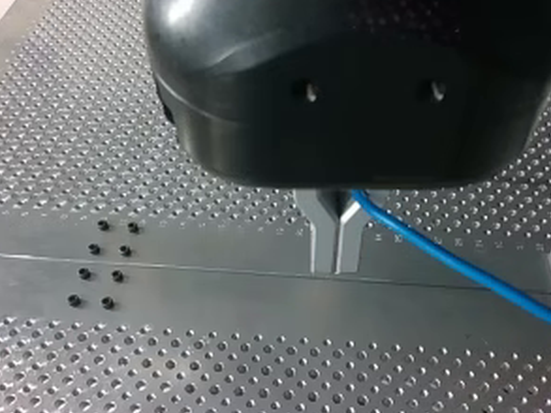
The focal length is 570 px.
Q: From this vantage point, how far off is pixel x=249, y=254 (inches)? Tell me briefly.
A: The camera depth at pixel x=249, y=254 is 21.9 inches.
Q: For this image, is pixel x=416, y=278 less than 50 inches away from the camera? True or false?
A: true
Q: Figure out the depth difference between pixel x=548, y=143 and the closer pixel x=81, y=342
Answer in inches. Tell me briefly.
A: Depth-wise, pixel x=548, y=143 exceeds pixel x=81, y=342 by 6.9 inches.
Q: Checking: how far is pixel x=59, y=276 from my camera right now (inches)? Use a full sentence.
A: Seen from the camera, pixel x=59, y=276 lies at a depth of 21.2 inches.
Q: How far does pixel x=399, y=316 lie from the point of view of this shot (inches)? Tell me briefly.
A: Along the camera's viewing axis, pixel x=399, y=316 is 20.0 inches out.
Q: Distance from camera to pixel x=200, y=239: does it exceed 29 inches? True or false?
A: false
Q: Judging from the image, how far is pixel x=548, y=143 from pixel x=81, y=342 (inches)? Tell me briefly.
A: The estimated distance from pixel x=81, y=342 to pixel x=548, y=143 is 21.7 inches.
